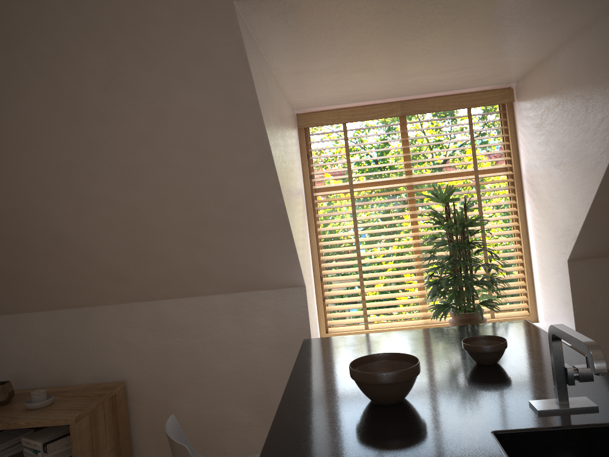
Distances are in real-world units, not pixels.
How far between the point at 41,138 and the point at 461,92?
8.46 feet

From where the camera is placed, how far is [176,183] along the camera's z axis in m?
2.35

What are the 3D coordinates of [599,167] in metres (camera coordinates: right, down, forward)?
(1.35, -0.18, 2.41)

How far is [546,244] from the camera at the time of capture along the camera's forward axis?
319 cm

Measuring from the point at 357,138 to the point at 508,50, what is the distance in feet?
4.17

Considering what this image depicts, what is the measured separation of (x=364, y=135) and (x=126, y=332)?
1.96m

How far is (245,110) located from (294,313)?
1401mm

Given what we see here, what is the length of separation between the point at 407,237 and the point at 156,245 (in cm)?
175

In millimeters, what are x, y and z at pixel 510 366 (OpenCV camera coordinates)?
(672, 522, 1719)

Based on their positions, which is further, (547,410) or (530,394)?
(530,394)

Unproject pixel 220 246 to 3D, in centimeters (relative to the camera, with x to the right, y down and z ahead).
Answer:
(-43, 21, 271)

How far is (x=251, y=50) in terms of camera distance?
198 cm

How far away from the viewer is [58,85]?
6.35ft

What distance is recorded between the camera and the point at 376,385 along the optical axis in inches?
57.3

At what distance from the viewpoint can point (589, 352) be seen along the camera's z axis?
1.13m

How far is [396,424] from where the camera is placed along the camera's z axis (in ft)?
4.44

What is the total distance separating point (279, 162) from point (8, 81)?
1.13 metres

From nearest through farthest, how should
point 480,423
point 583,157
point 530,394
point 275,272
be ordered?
point 480,423 < point 530,394 < point 583,157 < point 275,272

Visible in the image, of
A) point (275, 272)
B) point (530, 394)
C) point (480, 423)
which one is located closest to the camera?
point (480, 423)

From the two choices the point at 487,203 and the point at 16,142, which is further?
the point at 487,203

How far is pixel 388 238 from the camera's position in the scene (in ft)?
11.6

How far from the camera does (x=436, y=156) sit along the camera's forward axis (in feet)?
11.9

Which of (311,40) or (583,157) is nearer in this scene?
(311,40)
